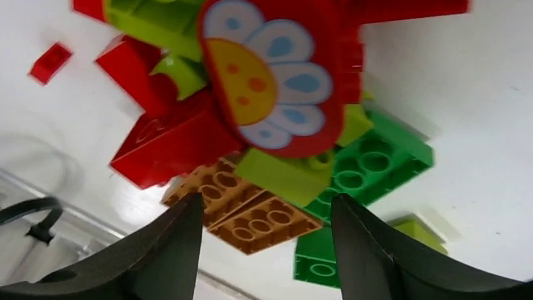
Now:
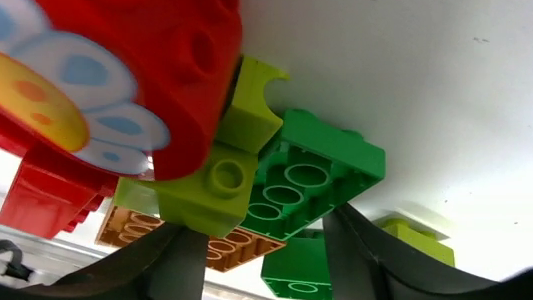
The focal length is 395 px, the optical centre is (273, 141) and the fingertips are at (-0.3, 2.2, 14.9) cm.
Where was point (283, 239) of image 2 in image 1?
[322, 221]
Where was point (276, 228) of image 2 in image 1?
[321, 210]
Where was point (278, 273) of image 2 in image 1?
[308, 252]
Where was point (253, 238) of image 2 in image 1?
[295, 219]
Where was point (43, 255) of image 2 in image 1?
[67, 223]
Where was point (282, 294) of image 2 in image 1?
[300, 276]
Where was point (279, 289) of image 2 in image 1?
[300, 270]
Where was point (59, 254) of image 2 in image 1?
[81, 225]
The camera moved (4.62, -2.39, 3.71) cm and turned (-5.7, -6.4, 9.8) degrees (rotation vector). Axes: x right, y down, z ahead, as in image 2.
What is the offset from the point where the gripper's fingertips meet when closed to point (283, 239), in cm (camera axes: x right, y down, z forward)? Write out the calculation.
Same point in image 1: (322, 221)
Lens distortion: small
With the camera's turn undone = (322, 221) rotated by (5.7, 6.4, -9.8) degrees = (376, 169)
Shift in x = 376 - 283 = 93 px
Pixels from centre = 376 - 273 = 103 px
Depth = (focal length * move right - pixels from centre * move ahead) / shift = (395 * 4.62 - 103 * 3.71) / 93 = (1824.9 - 382.13) / 93 = 1442.77 / 93 = 15.5 cm
Right of the camera = (x - centre x) * depth / focal length = (283 - 273) * 15.5 / 395 = 0.4 cm
Down from the camera = (y - centre y) * depth / focal length = (239 - 141) * 15.5 / 395 = 3.8 cm
From the fingertips = (right, down, depth) - fingertips = (0.4, 3.8, 15.5) - (-0.3, 2.2, 14.9) = (0.7, 1.6, 0.6) cm
Between the fingers? maybe
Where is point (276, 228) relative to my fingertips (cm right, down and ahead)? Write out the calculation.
Same point in image 1: (321, 210)
Lens distortion: small
With the camera's turn undone = (321, 210) rotated by (5.7, 6.4, -9.8) degrees = (373, 158)
Shift in x = 373 - 276 = 97 px
Pixels from centre = 373 - 273 = 100 px
Depth = (focal length * move right - pixels from centre * move ahead) / shift = (395 * 4.62 - 100 * 3.71) / 97 = (1824.9 - 371) / 97 = 1453.9 / 97 = 15.0 cm
Right of the camera = (x - centre x) * depth / focal length = (276 - 273) * 15.0 / 395 = 0.1 cm
Down from the camera = (y - centre y) * depth / focal length = (228 - 141) * 15.0 / 395 = 3.3 cm
From the fingertips = (right, down, depth) - fingertips = (0.1, 3.3, 15.0) - (-0.3, 2.2, 14.9) = (0.4, 1.1, 0.1) cm
Between the fingers? yes
